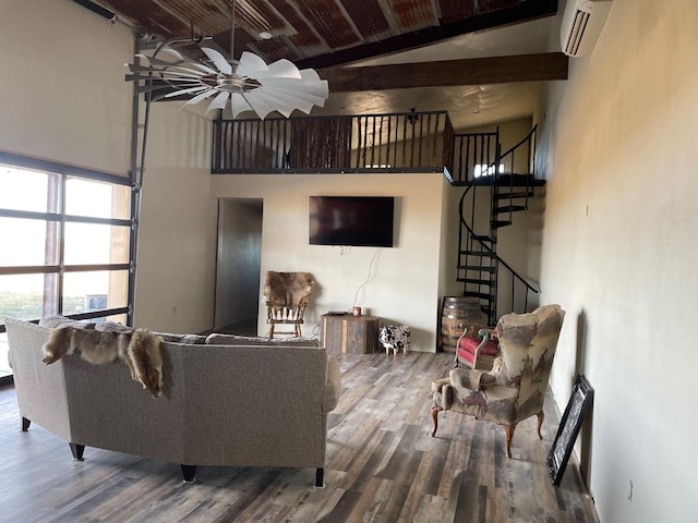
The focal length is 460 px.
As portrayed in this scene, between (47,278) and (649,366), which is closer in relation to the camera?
(649,366)

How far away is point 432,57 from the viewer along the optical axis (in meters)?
7.32

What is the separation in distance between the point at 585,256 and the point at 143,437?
327cm

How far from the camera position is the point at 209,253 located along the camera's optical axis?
747cm

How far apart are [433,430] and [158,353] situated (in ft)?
7.04

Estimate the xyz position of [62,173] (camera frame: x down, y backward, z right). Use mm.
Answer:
(-940, -4938, -3067)

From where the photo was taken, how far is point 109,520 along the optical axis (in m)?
2.37

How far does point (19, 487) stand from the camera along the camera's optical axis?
2658mm

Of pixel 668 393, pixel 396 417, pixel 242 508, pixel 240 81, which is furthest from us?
pixel 396 417

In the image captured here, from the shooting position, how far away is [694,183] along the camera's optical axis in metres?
1.54

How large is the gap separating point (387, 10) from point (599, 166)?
3.97 metres

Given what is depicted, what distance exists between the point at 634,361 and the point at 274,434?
6.30ft

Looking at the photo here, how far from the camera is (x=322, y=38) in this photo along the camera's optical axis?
6.52 m

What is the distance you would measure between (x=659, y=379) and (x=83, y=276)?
5.66m

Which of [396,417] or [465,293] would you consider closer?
[396,417]

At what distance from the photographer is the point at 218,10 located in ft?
17.7

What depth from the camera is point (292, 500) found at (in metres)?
2.62

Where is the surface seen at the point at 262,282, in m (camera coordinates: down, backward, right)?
(0.33, -7.13, -1.34)

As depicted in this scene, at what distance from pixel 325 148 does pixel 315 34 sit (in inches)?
62.5

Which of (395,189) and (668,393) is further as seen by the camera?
(395,189)

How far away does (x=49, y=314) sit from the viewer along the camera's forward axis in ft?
16.3

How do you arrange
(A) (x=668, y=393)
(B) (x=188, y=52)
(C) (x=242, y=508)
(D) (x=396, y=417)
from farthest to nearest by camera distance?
(B) (x=188, y=52) → (D) (x=396, y=417) → (C) (x=242, y=508) → (A) (x=668, y=393)

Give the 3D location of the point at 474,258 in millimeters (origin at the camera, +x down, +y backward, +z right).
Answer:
(-49, -8320, 2274)
